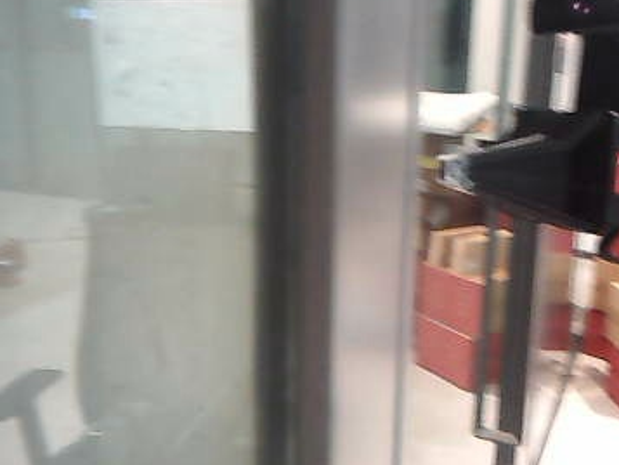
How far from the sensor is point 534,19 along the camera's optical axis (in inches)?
16.28

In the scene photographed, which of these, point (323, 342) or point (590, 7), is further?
point (323, 342)

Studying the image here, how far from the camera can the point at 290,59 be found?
29.47 inches

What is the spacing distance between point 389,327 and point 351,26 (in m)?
0.362

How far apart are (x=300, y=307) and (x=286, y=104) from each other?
0.206 m

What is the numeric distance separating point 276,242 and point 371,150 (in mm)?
139

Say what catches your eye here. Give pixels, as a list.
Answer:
- whiteboard (175, 61)

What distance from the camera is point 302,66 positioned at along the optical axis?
2.433 ft

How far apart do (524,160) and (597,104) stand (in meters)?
0.059

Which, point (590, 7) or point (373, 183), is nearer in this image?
point (590, 7)

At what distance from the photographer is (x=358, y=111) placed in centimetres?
78.0

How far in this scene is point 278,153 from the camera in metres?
0.779

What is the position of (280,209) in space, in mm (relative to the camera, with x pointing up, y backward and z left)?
(24, -791, 30)

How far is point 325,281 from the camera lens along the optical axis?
2.575 feet

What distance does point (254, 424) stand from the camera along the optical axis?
34.13 inches

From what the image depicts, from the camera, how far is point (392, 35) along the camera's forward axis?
2.716ft

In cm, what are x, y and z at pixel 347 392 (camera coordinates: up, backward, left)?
(-17.2, -84.5, -4.1)
